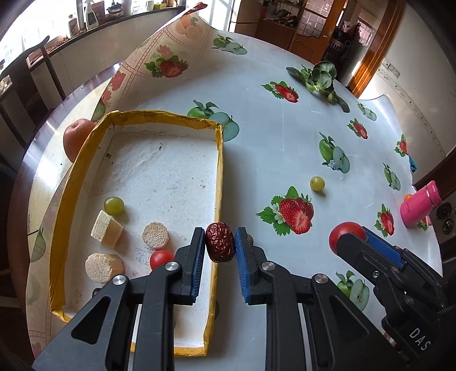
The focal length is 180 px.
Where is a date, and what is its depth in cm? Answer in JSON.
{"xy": [219, 239], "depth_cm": 11.5}
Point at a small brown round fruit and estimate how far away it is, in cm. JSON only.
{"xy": [76, 133], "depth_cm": 18.2}
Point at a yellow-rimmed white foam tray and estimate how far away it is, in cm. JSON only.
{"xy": [160, 161], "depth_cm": 24.0}
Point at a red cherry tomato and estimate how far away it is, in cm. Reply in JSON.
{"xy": [160, 256], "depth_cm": 16.0}
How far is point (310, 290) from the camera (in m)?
0.062
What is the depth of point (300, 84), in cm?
35.8
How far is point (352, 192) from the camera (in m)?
0.268
